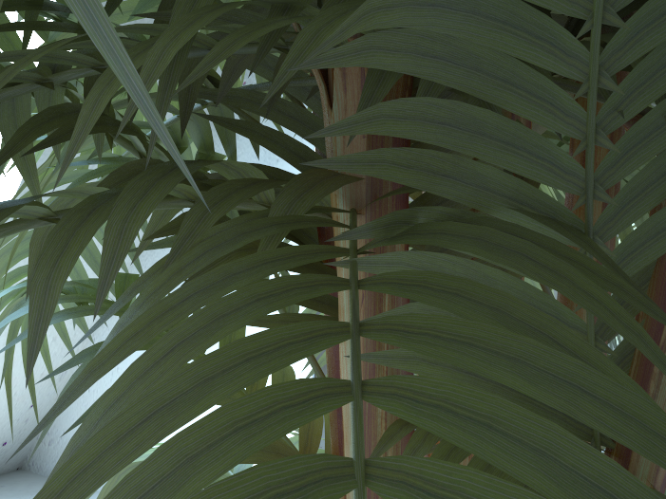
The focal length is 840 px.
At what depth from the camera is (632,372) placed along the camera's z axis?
283mm

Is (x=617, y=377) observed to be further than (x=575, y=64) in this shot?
No

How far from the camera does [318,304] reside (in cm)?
35

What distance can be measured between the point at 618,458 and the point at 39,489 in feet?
7.21

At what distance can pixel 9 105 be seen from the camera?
1.07 ft

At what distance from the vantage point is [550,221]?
0.25 metres

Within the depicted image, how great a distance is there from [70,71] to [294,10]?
84 mm

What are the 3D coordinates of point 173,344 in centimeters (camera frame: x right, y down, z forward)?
(-4, 2, 20)

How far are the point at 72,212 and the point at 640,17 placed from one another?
0.18m

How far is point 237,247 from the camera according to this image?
9.7 inches

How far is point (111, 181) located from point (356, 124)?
14cm

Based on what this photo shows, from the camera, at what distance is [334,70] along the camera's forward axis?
30 centimetres

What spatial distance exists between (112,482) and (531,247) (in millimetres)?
493

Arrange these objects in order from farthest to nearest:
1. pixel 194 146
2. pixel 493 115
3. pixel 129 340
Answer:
pixel 194 146 > pixel 493 115 > pixel 129 340

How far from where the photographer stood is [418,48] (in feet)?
0.73

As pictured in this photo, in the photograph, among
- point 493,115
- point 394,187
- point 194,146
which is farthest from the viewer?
point 194,146

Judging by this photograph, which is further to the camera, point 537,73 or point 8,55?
point 8,55

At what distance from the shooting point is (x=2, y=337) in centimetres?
193

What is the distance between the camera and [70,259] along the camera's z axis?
0.26 meters

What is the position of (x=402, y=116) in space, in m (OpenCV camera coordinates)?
(0.02, -0.04, 0.23)

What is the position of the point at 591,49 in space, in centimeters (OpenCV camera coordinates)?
(6, -5, 22)

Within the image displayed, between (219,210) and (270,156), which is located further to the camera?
(270,156)

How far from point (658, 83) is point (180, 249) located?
0.47 feet
